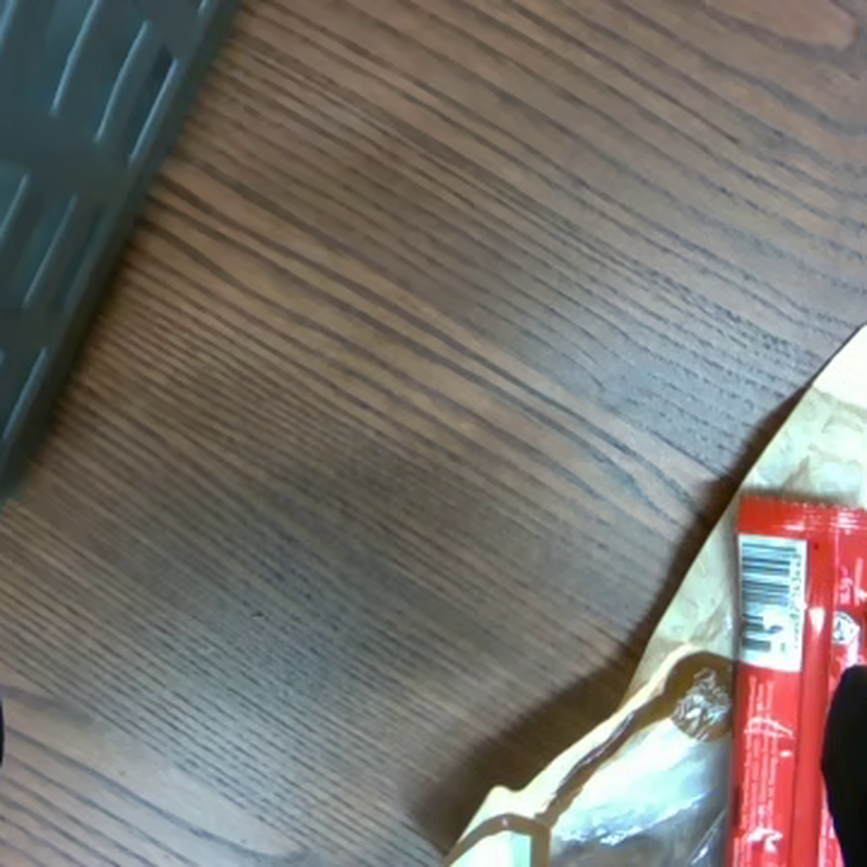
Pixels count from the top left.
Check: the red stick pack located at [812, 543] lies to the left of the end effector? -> no
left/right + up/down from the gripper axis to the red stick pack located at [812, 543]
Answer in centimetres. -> right by 10.3 centimetres, down by 3.7 centimetres
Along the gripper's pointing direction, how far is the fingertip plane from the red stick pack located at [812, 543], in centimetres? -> 9.1 centimetres
